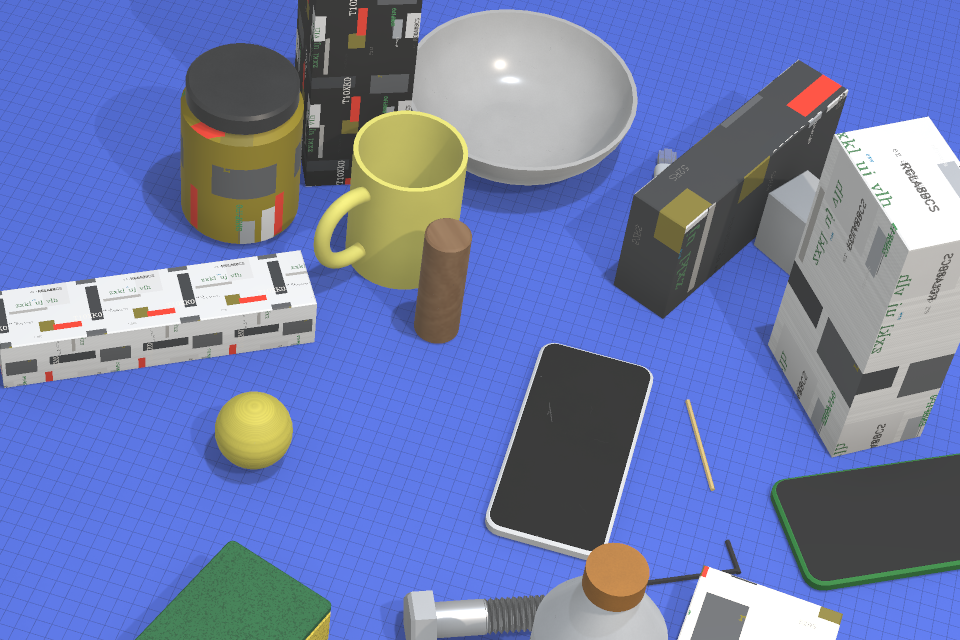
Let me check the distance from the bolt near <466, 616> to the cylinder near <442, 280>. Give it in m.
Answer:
0.2 metres or so.
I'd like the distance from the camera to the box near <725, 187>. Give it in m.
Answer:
That's 1.3 metres.
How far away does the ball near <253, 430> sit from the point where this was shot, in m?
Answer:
Roughly 1.2 metres from the viewpoint.
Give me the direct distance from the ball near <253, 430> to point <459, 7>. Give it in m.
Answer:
Approximately 0.4 metres.
